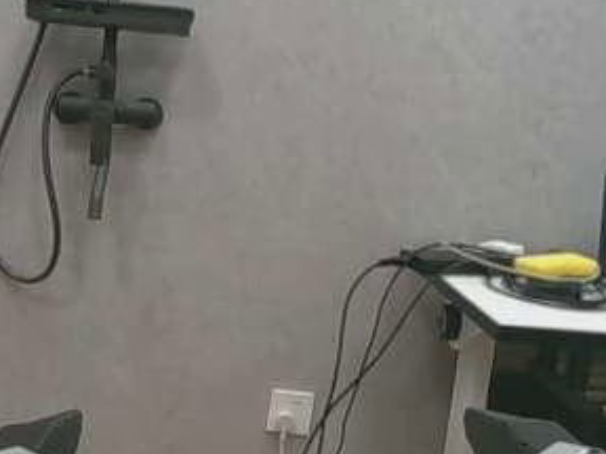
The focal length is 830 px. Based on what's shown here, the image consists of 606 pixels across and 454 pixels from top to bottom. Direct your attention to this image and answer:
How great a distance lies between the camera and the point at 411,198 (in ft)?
5.23

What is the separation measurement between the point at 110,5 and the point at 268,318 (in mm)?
647

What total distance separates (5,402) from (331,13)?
37.84 inches

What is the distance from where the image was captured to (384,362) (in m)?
1.63

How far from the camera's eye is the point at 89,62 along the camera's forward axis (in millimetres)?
1468

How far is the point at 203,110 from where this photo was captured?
59.71 inches

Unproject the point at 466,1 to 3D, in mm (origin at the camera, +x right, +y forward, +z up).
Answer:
(294, 1546, 412)

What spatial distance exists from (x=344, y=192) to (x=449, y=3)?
394mm

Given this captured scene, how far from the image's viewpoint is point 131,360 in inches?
62.08

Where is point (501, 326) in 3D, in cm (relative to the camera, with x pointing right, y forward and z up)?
(25.5, 109.6, -13.0)

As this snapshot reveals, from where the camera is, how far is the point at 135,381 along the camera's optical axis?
1585 mm

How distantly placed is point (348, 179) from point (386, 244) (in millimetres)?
146

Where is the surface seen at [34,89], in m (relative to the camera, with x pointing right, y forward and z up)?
(-0.485, 1.465, 0.249)

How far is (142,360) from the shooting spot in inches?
62.18

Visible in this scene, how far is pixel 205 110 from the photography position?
151.7 centimetres

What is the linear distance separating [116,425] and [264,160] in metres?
0.59

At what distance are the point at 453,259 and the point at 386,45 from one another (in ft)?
1.43

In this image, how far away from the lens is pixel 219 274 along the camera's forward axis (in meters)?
1.57
